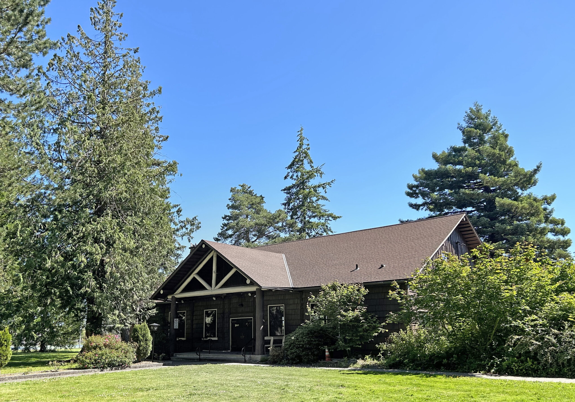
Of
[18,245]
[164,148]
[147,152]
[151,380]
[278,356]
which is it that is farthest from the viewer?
[164,148]

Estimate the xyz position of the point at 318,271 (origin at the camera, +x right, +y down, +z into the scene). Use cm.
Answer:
(142, 323, 1966)

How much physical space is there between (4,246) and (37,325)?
14.9 ft

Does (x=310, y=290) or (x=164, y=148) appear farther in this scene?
(x=164, y=148)

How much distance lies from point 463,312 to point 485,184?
24402 mm

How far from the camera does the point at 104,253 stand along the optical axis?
20344mm

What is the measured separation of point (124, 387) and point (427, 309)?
29.3ft

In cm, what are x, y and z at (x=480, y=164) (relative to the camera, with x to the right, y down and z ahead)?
(1615, -304, 3597)

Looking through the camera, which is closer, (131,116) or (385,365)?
(385,365)

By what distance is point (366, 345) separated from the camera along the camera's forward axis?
16.5m

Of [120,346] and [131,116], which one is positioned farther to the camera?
[131,116]

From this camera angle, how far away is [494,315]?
38.3ft

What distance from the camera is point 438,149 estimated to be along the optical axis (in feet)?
131

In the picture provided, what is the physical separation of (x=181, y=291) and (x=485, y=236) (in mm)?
23927

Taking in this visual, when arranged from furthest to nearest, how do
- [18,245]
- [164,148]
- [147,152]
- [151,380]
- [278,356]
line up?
1. [164,148]
2. [147,152]
3. [18,245]
4. [278,356]
5. [151,380]

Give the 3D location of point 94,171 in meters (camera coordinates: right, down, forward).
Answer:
(-9.26, -1.44, 20.59)

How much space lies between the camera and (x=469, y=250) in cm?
2233

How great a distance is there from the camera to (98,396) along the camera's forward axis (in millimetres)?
9297

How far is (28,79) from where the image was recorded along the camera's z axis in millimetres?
16031

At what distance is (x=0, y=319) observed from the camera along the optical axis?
21.0 metres

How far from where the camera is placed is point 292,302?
1920 cm

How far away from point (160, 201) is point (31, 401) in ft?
49.9

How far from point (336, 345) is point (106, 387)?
8296mm
